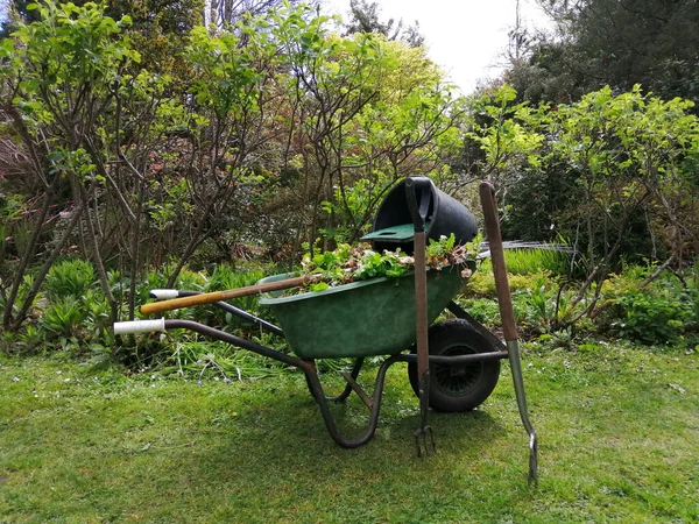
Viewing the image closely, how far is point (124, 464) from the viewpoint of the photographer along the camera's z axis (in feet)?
7.75

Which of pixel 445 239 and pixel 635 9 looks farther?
pixel 635 9

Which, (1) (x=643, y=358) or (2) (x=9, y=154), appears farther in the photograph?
(2) (x=9, y=154)

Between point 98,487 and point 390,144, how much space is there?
3122 mm

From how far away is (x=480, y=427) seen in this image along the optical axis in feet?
8.73

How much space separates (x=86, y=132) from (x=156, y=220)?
2467 mm

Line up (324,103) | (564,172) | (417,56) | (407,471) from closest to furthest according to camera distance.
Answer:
(407,471) < (324,103) < (564,172) < (417,56)

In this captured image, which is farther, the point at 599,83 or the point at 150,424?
the point at 599,83

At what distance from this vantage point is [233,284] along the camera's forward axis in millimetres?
4477

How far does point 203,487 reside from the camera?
216cm

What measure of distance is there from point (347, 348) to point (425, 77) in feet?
23.4

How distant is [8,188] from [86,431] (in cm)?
671

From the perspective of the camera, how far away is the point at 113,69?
3.19 metres

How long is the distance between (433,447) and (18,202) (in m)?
6.31

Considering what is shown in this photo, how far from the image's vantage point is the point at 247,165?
432 centimetres

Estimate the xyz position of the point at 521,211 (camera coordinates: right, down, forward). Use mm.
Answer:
(2749, -811, 7977)

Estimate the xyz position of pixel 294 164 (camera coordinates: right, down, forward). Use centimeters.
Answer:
(-75, -131, 673)

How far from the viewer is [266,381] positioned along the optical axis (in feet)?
11.3

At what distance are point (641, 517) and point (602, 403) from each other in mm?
1172

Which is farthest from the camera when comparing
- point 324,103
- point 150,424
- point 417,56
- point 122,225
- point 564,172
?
point 417,56

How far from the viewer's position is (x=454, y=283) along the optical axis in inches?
98.9

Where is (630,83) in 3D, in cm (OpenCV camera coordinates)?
(565, -359, 1001)

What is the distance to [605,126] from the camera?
3.85m
